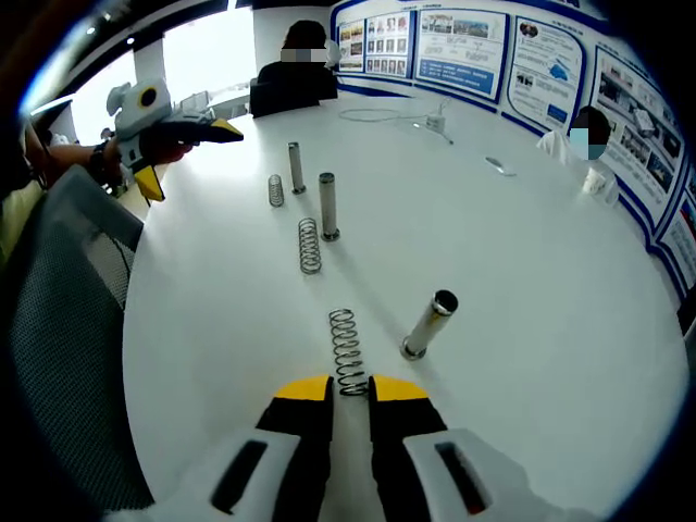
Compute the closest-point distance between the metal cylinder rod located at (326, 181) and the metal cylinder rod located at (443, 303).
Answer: 0.103 metres
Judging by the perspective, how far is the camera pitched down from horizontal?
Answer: 49°
